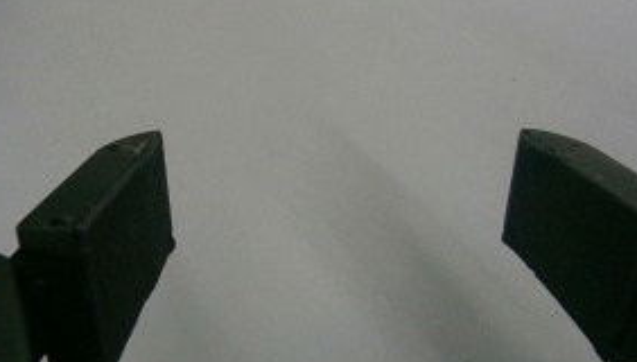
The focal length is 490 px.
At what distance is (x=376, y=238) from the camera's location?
155 mm

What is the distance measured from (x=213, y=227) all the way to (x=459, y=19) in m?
0.12

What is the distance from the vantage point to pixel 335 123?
0.18m

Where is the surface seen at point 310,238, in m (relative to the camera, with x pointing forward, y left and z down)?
(0.160, 0.003, 0.019)

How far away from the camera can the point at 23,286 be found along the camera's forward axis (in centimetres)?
6.8

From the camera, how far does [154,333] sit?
0.16 metres

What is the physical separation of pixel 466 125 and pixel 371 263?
5.7 centimetres

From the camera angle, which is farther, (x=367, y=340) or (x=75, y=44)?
(x=75, y=44)

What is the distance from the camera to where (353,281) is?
15.0 cm

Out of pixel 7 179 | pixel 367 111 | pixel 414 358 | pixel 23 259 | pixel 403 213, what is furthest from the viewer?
pixel 7 179

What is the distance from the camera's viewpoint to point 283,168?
0.17 meters

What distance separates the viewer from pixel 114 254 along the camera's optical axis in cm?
7.7

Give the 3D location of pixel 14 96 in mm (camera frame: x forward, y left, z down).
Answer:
(227, 144, -40)

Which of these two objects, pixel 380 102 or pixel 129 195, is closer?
pixel 129 195

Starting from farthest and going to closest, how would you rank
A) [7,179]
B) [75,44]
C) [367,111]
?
1. [75,44]
2. [7,179]
3. [367,111]

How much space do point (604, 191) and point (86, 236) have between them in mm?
78

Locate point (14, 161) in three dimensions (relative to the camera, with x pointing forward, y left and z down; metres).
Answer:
(0.207, 0.131, -0.008)

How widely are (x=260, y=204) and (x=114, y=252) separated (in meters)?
0.09

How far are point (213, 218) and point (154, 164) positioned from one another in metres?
0.08

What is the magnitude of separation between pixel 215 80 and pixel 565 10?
5.36 inches

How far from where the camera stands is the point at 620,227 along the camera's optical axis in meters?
0.07

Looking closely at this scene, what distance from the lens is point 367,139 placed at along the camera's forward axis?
0.17 m

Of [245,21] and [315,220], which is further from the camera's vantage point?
[245,21]
